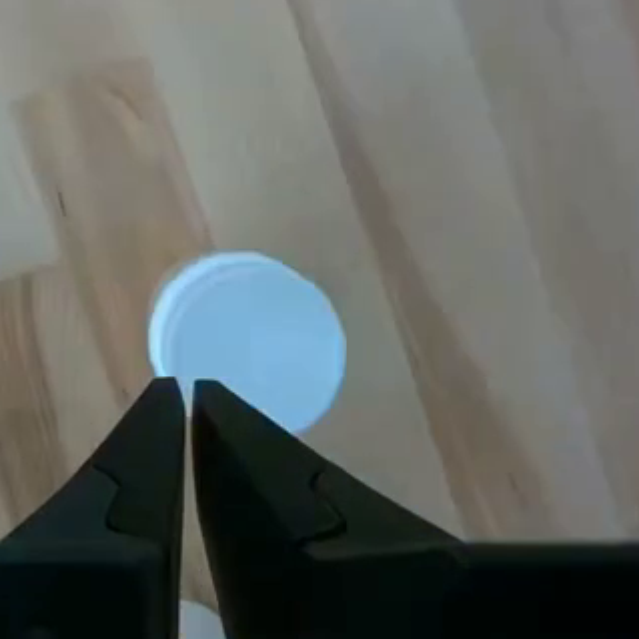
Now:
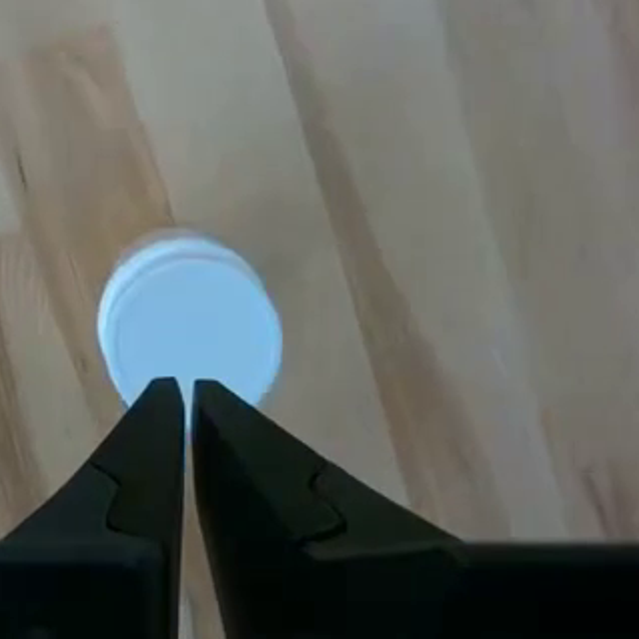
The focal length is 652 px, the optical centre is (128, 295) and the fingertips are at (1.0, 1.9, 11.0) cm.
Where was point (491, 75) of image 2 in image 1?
[522, 97]
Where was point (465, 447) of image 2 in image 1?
[521, 476]
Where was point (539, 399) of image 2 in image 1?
[594, 424]
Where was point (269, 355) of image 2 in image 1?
[324, 383]
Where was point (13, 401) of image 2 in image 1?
[52, 435]
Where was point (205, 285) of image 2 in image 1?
[258, 303]
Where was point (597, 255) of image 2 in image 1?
out of view
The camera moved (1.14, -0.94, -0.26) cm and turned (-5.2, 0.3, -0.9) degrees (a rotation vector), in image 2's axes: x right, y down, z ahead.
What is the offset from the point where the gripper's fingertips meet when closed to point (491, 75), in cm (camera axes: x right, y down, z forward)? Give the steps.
In image 1: (522, 97)
Lens distortion: small
With the camera's turn undone = (522, 97) rotated by (5.2, -0.3, 0.9) degrees = (534, 38)
Parallax in x = 534 - 491 = 43 px
Pixels from centre = 534 - 128 = 406 px
Depth = (focal length × move right - pixels from centre × move ahead) / parallax = (652 × 1.14 - 406 × (-0.26)) / 43 = (743.28 - (-105.56)) / 43 = 848.84 / 43 = 19.7 cm
Right of the camera = (x - centre x) × depth / focal length = (491 - 128) × 19.7 / 652 = 11.0 cm
Down from the camera = (y - centre y) × depth / focal length = (75 - 295) × 19.7 / 652 = -6.6 cm
Offset = (right, down, depth) - fingertips = (11.0, -6.6, 19.7) - (1.0, 1.9, 11.0) = (10.0, -8.5, 8.7) cm
Between the fingers? no
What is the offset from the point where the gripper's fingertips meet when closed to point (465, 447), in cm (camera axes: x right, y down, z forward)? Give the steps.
In image 1: (521, 476)
Lens distortion: small
With the camera's turn undone = (521, 476) rotated by (5.2, -0.3, 0.9) degrees = (506, 419)
Parallax in x = 506 - 465 = 41 px
Pixels from centre = 506 - 128 = 378 px
Depth = (focal length × move right - pixels from centre × move ahead) / parallax = (652 × 1.14 - 378 × (-0.26)) / 41 = (743.28 - (-98.28)) / 41 = 841.56 / 41 = 20.5 cm
Right of the camera = (x - centre x) × depth / focal length = (465 - 128) × 20.5 / 652 = 10.6 cm
Down from the camera = (y - centre y) × depth / focal length = (447 - 295) × 20.5 / 652 = 4.8 cm
Offset = (right, down, depth) - fingertips = (10.6, 4.8, 20.5) - (1.0, 1.9, 11.0) = (9.6, 2.9, 9.5) cm
Between the fingers? no
